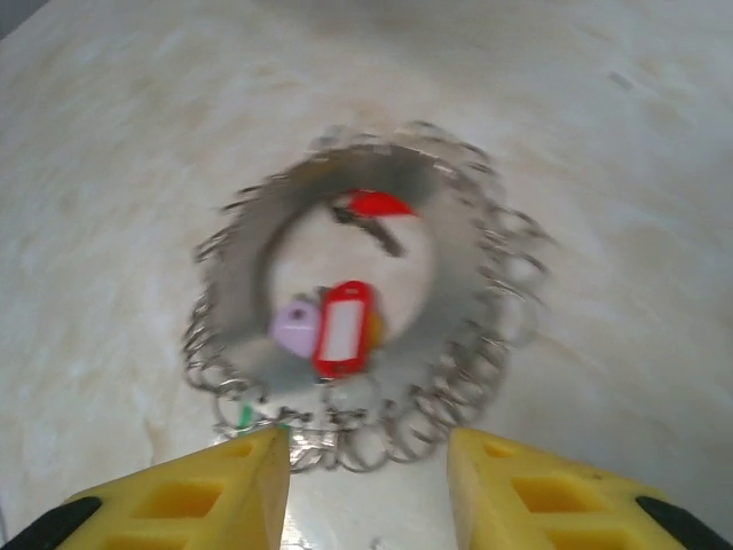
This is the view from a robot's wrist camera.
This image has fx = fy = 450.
Find the distance between pixel x=665, y=307 and pixel x=678, y=28. I need it in centimeters. 14.3
Which is closer to where the photo was taken from, pixel x=471, y=346 or pixel x=290, y=81? pixel x=471, y=346
What's the additional depth of pixel x=678, y=28 compared with pixel x=187, y=462, in centimeters? 13.5
What's the range from the camera to pixel x=665, y=307, in centimeters? 16.3
distance from camera to pixel x=693, y=426, in centimeters? 14.6
At what distance from the camera does pixel x=246, y=198 appear, in centimeters? 25.6
Next, the distance between pixel x=246, y=198 and pixel x=693, y=426. I need it in centimeters. 22.8
What's the 3D distance pixel x=471, y=346 to pixel x=187, y=462, in centimeters? 12.7
